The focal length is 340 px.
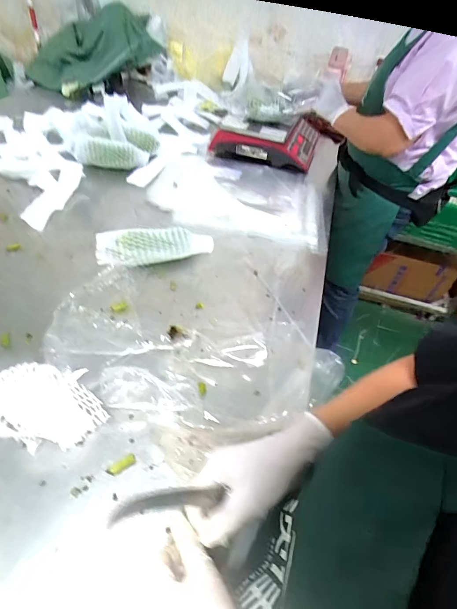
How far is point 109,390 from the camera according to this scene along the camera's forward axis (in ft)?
1.64

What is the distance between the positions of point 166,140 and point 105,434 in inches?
39.50

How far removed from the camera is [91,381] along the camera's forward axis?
0.53 m

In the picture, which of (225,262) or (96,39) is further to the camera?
(96,39)

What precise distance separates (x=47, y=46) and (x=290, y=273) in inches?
72.00

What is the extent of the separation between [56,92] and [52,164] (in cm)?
69.0

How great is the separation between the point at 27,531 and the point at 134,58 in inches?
71.42

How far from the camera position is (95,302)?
2.149 feet

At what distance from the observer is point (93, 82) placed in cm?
142.8

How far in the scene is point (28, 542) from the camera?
418mm

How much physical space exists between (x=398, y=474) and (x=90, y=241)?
2.548 feet

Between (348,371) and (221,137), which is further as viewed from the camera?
(348,371)

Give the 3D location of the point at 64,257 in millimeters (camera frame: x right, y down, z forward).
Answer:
(-375, -107, 772)

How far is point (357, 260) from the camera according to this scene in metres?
1.21

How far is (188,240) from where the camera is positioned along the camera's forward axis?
769 mm

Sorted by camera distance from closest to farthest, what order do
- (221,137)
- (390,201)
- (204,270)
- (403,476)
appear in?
(403,476) → (204,270) → (390,201) → (221,137)

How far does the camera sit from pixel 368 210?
1.04 meters

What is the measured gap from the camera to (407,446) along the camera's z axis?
0.712 feet

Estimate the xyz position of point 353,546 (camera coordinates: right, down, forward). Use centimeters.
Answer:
(7.6, 14.8, 20.7)

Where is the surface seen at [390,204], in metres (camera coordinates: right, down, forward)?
(0.483, -0.299, 1.011)

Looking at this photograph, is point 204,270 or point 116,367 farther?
point 204,270

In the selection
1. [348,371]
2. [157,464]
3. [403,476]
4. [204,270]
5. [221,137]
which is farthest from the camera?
[348,371]

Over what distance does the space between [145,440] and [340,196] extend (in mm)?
903
